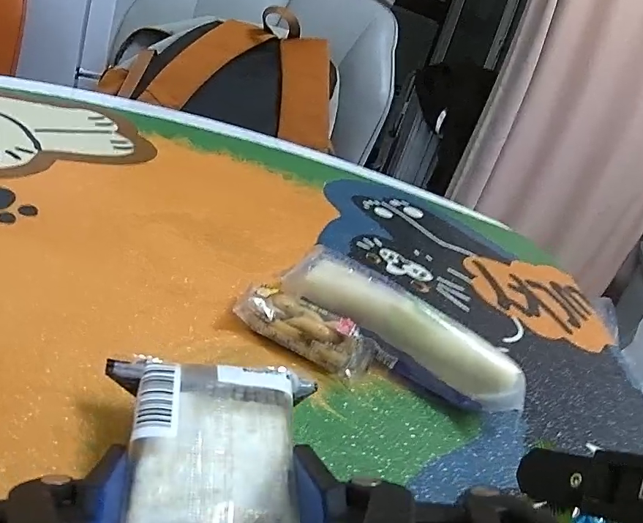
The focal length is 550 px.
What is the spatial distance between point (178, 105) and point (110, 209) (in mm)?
448

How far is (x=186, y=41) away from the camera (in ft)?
2.502

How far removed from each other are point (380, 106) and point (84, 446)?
0.703 metres

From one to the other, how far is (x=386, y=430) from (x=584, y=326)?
0.260 meters

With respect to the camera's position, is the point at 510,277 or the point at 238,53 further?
the point at 238,53

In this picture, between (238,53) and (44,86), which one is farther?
(238,53)

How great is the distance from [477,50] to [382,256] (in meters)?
2.610

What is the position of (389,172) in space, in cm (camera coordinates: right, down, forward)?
(24.2, -31.0, 189.0)

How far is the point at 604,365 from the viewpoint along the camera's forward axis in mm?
367

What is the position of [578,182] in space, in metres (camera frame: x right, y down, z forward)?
(0.858, -0.275, 1.659)

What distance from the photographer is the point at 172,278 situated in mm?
264

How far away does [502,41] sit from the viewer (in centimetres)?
230.8

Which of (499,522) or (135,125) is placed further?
(135,125)

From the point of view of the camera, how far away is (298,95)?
28.92 inches

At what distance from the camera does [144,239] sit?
284 mm

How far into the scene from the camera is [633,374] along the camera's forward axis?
14.78 inches

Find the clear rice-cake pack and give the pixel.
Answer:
[208, 461]

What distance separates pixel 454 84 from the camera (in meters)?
1.716
